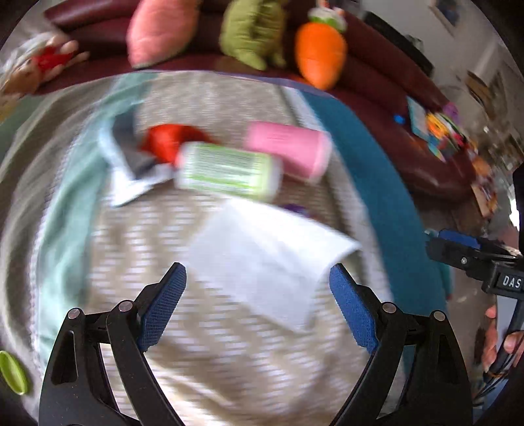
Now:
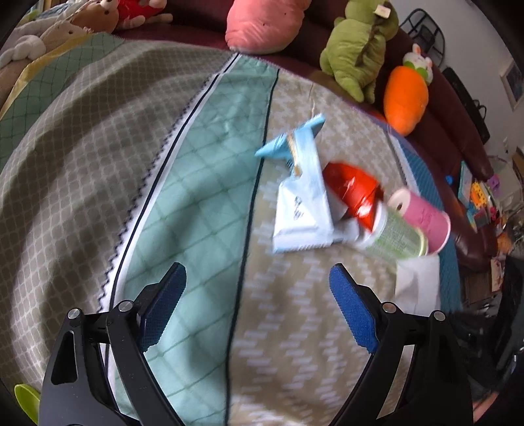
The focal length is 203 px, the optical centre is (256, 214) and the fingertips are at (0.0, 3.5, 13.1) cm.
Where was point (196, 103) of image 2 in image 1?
[81, 130]
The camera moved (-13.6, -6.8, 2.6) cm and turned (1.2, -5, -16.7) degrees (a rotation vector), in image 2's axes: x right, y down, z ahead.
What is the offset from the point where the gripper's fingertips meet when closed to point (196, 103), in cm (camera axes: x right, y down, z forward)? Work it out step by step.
In image 1: (81, 130)
Lens distortion: too large to triangulate
Depth by eye ≈ 20.4 cm
Right of the camera ≈ -7.0 cm
Down from the camera ≈ -12.9 cm
From the fingertips = (right, down, depth) - fingertips = (-7.0, -12.9, 20.4) - (0.0, 3.5, 13.1) = (-7.0, -16.4, 7.3) cm
Would closing now pinch that exact spot? no
